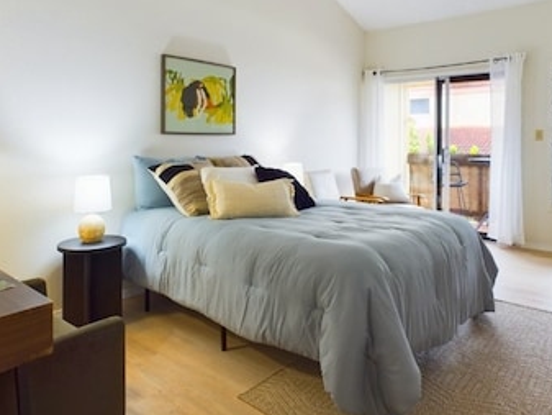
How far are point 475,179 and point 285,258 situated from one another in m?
3.83

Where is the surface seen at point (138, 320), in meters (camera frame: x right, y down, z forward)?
(-0.89, 0.70, 3.04)

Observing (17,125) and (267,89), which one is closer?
(17,125)

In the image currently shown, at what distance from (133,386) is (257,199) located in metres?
1.20

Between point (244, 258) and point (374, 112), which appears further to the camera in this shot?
point (374, 112)

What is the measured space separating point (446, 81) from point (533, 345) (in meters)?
3.36

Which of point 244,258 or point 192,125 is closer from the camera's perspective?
point 244,258

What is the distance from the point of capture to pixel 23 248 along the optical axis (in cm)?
284

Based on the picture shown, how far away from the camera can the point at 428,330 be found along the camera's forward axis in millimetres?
2190

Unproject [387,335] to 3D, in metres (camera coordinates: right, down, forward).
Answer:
(0.44, 0.48, 1.84)

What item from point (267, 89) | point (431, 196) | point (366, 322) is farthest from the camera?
point (431, 196)

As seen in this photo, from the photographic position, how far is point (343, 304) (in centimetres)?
186

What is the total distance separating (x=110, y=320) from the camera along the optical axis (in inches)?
64.0

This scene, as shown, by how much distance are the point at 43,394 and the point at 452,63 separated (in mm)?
4942

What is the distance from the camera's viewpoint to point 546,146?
4453 mm

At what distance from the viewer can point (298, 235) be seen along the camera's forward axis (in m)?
2.27

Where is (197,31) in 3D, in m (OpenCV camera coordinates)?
(-0.66, -1.48, 3.54)

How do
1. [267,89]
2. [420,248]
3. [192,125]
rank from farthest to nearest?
[267,89], [192,125], [420,248]

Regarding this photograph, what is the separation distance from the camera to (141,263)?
3.00 meters

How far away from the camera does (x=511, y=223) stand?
15.3ft

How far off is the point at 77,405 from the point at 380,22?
5.12 meters

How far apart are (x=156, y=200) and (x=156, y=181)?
14cm

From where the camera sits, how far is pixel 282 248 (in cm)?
216
